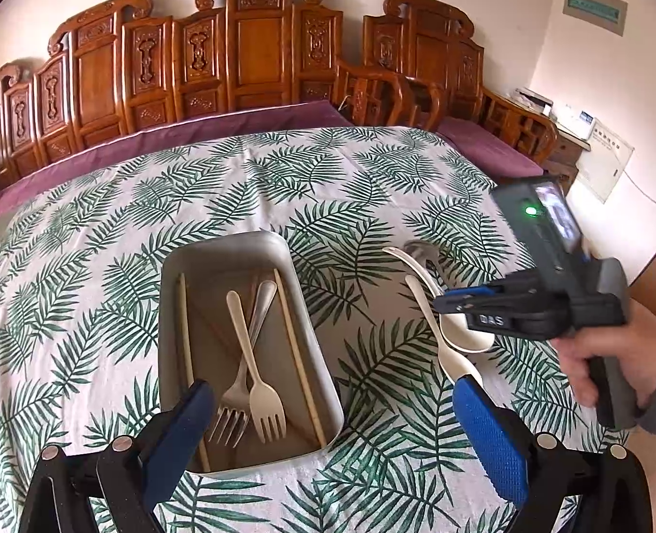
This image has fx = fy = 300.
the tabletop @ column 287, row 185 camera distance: 45 centimeters.
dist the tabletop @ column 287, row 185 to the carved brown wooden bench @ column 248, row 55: 94 centimeters.
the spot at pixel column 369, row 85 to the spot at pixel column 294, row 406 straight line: 98 centimeters.
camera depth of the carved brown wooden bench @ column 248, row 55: 96 centimeters.
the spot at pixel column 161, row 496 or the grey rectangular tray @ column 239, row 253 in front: The spot at pixel column 161, row 496.
